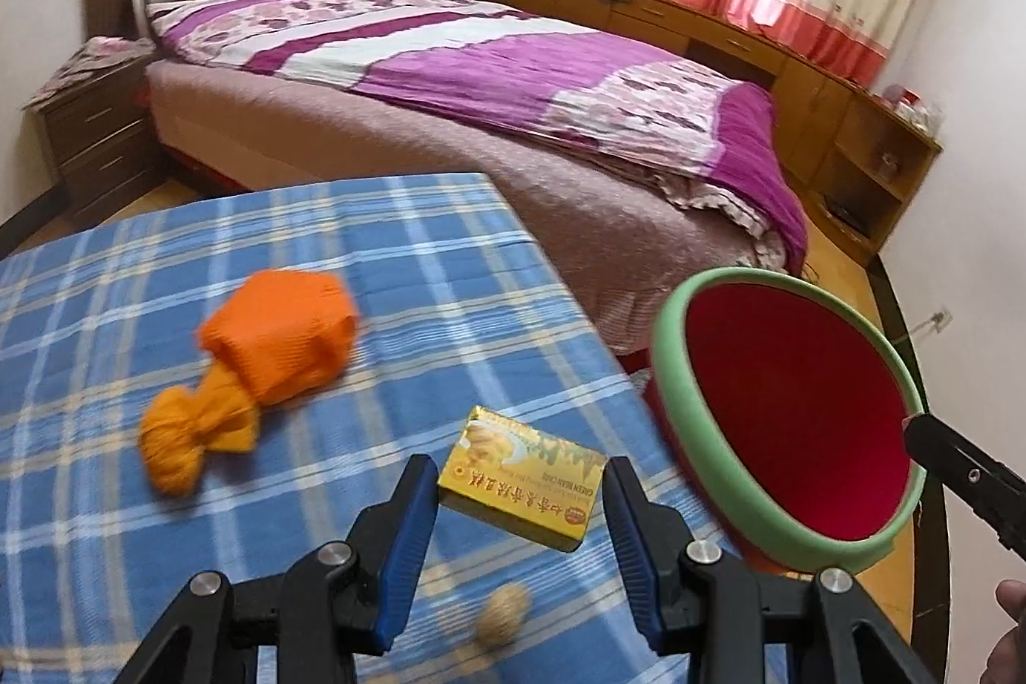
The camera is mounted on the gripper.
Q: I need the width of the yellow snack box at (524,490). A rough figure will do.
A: 3 centimeters
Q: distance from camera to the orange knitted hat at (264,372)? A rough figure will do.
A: 19 centimeters
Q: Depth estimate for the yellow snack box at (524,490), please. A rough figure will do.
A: 11 centimeters
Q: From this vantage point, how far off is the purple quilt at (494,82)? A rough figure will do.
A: 73 centimeters
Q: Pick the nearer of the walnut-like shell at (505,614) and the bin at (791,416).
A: The walnut-like shell
